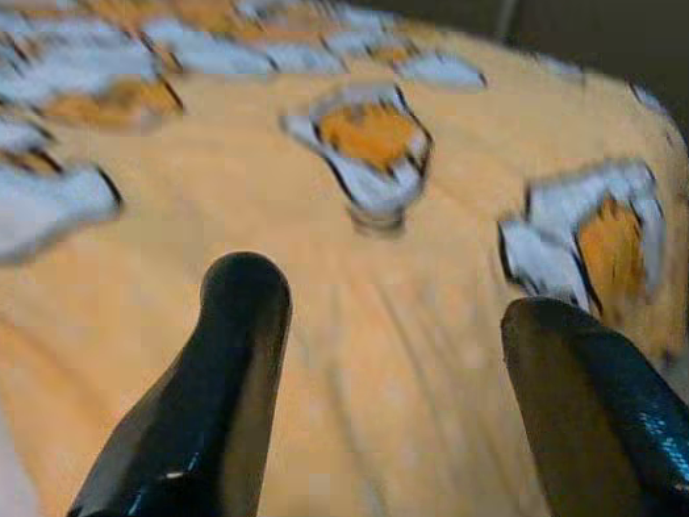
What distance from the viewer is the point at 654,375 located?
0.228 feet

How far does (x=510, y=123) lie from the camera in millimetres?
562

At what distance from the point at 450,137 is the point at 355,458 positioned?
0.351m

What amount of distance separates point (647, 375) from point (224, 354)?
0.183 feet

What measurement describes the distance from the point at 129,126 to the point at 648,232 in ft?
1.587

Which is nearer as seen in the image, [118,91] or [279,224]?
[279,224]

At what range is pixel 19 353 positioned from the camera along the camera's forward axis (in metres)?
0.249

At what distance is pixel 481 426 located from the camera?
0.286 m

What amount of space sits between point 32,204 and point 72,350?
104mm

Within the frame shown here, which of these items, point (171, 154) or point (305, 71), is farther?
point (305, 71)

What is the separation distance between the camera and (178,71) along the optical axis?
577mm

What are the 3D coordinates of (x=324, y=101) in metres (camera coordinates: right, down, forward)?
(-0.020, -0.156, 0.539)

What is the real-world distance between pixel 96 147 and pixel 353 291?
9.29 inches

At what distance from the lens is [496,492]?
0.289 metres

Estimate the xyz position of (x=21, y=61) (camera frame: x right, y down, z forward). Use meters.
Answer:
(-0.328, -0.200, 0.551)

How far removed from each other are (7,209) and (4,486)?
0.499 feet

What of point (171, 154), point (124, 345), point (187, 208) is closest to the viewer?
point (124, 345)

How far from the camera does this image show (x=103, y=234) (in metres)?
0.290

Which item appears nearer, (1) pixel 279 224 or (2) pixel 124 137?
(1) pixel 279 224

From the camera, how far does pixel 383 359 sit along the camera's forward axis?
26.8cm

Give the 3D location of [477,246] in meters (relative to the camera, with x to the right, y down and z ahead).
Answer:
(0.091, -0.008, 0.366)

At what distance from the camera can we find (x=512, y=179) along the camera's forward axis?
456mm

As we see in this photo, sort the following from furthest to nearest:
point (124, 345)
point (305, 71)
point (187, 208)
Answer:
point (305, 71), point (187, 208), point (124, 345)
